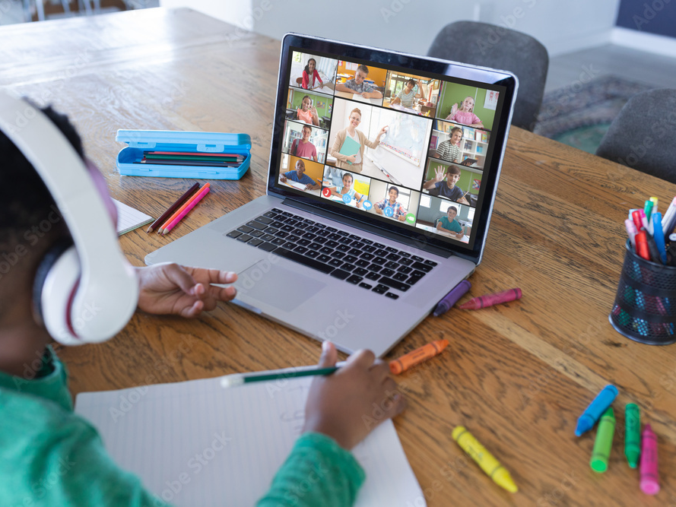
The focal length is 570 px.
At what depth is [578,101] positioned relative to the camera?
11.8 ft

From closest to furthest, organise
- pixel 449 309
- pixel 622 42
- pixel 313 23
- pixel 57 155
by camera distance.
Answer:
pixel 57 155
pixel 449 309
pixel 313 23
pixel 622 42

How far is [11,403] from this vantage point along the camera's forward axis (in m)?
0.46

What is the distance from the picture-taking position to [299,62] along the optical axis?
937 mm

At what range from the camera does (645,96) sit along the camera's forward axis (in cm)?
129

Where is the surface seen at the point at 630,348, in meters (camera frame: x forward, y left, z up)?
(0.72, -0.37, -0.12)

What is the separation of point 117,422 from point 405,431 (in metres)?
0.31

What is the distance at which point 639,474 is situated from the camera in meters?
0.55

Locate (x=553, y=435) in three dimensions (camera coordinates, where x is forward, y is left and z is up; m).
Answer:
(0.60, -0.23, -0.19)

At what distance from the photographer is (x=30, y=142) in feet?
1.32

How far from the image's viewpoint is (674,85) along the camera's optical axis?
402 centimetres

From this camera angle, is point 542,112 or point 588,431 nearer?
point 588,431

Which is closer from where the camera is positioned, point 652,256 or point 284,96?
point 652,256

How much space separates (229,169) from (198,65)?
0.75 metres

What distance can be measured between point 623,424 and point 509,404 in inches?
4.8

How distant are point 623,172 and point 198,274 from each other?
890 millimetres

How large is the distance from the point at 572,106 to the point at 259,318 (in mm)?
3316

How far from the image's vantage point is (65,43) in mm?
1846

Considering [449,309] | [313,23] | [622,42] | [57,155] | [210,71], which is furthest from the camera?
[622,42]

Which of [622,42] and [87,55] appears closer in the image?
[87,55]

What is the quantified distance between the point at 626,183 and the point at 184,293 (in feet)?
2.87

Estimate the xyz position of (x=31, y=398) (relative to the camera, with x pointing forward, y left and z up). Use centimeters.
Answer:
(47, 25, -12)

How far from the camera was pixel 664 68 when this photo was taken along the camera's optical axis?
4.41m
